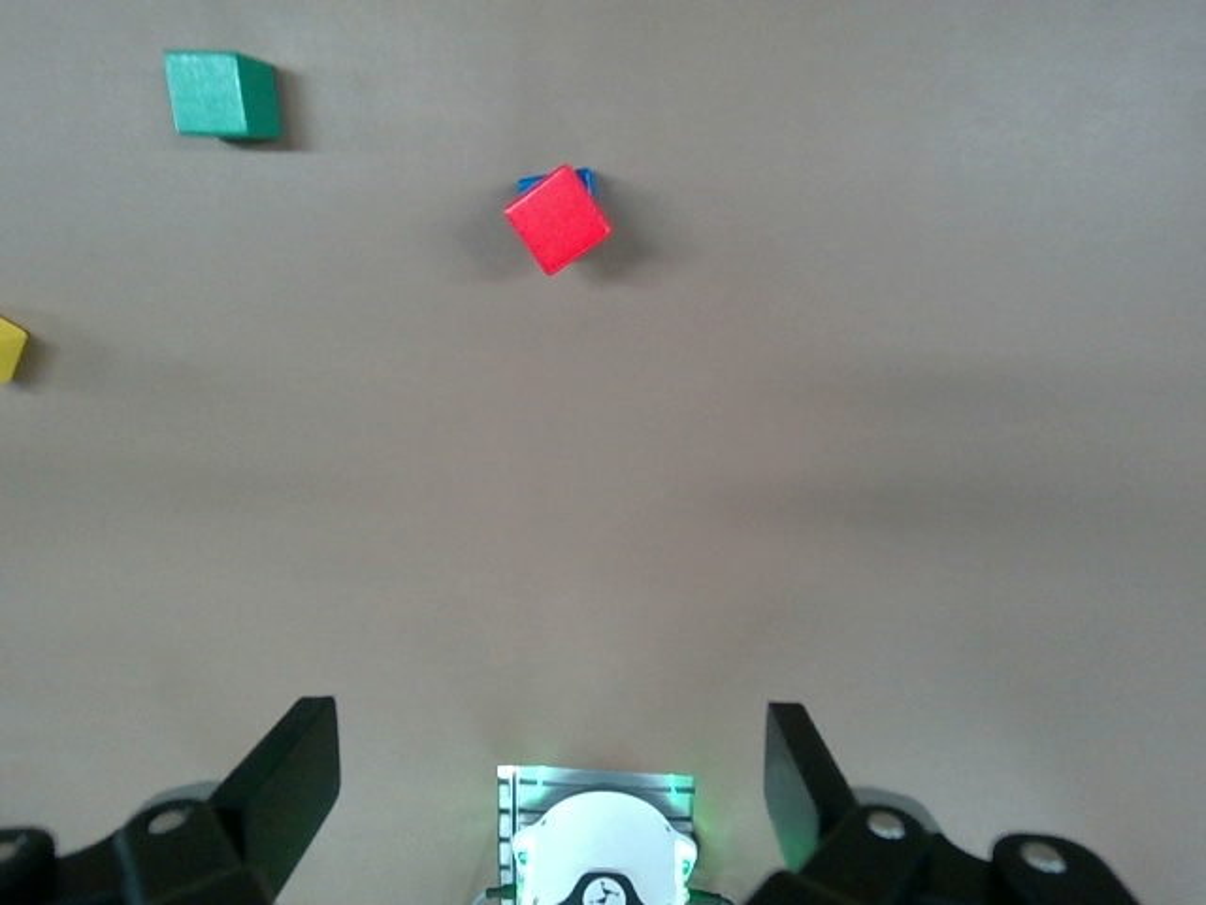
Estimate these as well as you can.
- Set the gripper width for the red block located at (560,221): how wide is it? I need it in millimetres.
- 49 mm
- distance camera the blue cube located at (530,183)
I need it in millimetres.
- 487 mm
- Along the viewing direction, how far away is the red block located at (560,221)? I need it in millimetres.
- 449 mm
